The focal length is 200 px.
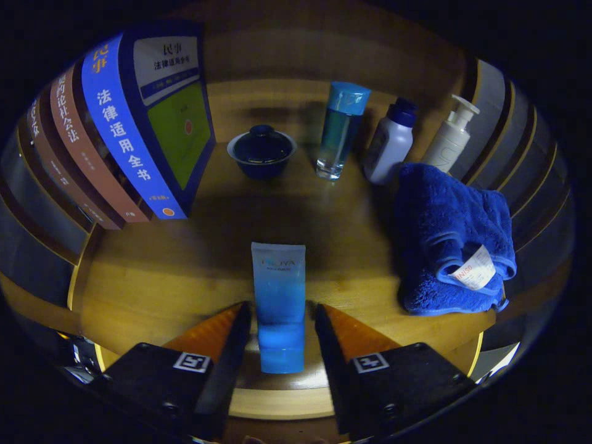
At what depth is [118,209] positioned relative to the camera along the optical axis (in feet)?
0.515

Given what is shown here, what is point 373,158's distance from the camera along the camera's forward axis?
0.232 metres

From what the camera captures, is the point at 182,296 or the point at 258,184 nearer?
the point at 182,296

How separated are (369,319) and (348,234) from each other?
9.8cm

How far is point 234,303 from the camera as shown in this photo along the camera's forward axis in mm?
150

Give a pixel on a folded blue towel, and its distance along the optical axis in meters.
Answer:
(449, 241), 0.116 meters

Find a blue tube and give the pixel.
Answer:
(279, 296)

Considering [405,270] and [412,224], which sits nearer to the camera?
[412,224]

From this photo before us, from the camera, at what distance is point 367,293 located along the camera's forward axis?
0.164m

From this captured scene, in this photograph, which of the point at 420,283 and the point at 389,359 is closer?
the point at 389,359

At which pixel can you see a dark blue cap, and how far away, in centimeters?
[401,113], 15.9 centimeters

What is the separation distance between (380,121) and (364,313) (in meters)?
0.237

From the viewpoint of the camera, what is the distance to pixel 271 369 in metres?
0.104

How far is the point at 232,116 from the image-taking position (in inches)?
9.26

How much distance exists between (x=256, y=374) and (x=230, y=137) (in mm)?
333

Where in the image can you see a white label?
[475,270]

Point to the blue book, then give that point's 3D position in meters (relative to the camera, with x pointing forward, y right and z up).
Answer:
[151, 116], at (0.101, -0.106, 0.093)

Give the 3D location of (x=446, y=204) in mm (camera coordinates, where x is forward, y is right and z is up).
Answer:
(133, 126, 18)

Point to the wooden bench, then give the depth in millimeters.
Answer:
(164, 278), 153 millimeters

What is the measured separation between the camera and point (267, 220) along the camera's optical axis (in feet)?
0.666

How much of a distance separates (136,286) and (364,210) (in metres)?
0.260

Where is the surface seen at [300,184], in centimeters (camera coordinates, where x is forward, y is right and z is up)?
(23.7, 0.5, 5.2)

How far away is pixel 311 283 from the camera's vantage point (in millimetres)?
167
